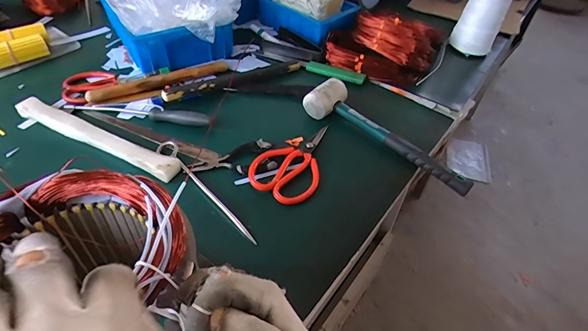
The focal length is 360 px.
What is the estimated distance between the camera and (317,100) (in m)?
0.568

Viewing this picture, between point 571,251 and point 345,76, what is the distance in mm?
1228

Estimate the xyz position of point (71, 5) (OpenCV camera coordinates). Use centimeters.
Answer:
(-50.7, -36.5, 81.8)

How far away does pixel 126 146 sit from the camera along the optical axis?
50.8 centimetres

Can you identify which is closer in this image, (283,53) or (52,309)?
(52,309)

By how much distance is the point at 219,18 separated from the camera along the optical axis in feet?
2.038

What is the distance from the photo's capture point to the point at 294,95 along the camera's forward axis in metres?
0.636

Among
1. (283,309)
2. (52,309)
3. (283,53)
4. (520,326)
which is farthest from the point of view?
(520,326)

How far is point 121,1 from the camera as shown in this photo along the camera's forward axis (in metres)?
0.608

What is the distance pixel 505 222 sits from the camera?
141.7 cm

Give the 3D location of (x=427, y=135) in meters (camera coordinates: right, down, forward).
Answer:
(0.233, -0.051, 0.624)

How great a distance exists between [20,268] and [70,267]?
0.75 inches

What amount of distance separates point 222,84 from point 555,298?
126.0cm

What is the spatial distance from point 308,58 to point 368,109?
15.5 cm

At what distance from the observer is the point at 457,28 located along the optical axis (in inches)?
33.76

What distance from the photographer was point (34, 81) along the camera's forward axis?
627 millimetres

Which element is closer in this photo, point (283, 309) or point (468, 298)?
point (283, 309)

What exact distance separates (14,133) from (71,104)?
0.091 meters

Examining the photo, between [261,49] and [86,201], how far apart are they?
540 millimetres

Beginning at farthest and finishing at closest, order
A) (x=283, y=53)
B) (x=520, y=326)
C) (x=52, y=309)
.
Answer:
(x=520, y=326) > (x=283, y=53) > (x=52, y=309)

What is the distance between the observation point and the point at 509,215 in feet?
4.736

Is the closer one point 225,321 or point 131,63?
point 225,321

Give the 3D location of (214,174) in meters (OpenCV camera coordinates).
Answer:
(-0.112, 0.013, 0.502)
